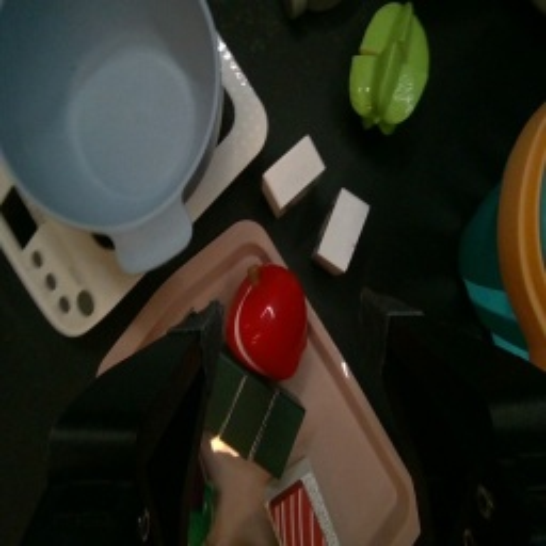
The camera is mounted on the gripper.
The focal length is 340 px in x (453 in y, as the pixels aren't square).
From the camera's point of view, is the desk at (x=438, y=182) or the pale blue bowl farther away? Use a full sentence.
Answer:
From the camera's viewpoint, the farther of the pale blue bowl and the desk is the desk.
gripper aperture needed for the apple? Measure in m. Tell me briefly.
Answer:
The estimated width of the apple is 0.048m.
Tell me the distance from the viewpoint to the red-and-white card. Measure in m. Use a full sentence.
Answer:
The distance from the camera to the red-and-white card is 0.207m.
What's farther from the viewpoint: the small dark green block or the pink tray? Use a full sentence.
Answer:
Between the small dark green block and the pink tray, the one lying at greater depth is the pink tray.
